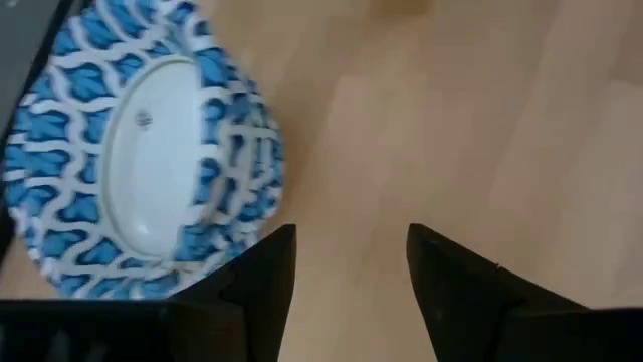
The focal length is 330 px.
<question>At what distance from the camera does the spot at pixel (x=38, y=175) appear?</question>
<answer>216mm.</answer>
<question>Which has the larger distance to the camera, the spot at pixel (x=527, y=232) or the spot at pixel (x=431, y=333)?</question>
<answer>The spot at pixel (x=527, y=232).</answer>
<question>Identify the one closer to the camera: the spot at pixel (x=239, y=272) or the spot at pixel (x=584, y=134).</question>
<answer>The spot at pixel (x=239, y=272).</answer>
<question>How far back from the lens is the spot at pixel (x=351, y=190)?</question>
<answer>260mm.</answer>
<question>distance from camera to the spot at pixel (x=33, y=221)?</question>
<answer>205mm.</answer>
